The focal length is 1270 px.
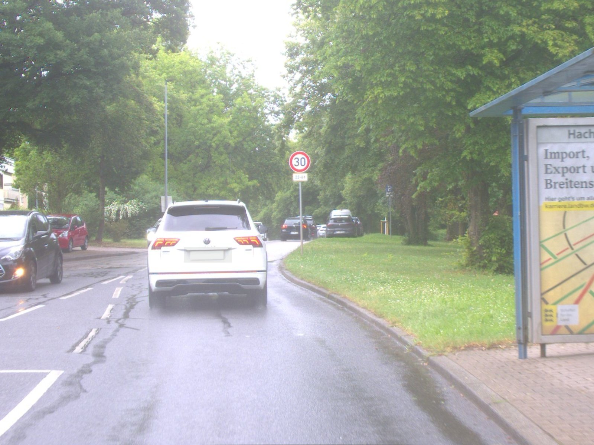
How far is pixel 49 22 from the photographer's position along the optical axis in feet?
154

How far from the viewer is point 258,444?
7.97 meters

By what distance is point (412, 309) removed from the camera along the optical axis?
16096 mm

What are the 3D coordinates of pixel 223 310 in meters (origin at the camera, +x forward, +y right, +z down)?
(18.59, -1.07, 1.28)

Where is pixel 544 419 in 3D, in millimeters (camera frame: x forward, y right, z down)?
(8285, 1613, 1275)

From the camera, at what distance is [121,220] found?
225ft

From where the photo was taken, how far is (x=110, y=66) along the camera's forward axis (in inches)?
1681

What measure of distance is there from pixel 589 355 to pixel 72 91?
1302 inches

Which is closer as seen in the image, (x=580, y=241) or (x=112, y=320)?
(x=580, y=241)

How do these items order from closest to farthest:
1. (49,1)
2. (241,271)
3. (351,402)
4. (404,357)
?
(351,402), (404,357), (241,271), (49,1)

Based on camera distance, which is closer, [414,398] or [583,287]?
[414,398]

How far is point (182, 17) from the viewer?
4773cm

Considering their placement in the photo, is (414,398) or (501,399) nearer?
(501,399)

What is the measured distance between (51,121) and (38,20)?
10411mm

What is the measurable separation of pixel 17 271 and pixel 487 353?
48.3ft

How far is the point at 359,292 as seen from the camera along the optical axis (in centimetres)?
2001

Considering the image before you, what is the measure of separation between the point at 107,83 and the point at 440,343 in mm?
31490

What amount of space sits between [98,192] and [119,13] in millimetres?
27478

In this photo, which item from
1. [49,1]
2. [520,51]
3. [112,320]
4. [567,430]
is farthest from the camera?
[49,1]

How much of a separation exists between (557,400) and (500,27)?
586 inches

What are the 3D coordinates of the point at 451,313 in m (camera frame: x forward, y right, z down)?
(14.88, 1.81, 1.07)

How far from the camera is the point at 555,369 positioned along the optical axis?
10769 millimetres

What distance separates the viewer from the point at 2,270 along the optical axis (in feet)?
81.3
